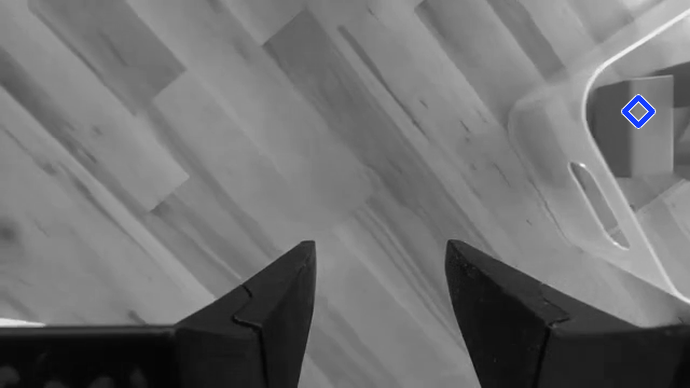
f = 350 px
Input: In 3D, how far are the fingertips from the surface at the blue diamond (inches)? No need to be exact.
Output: 8
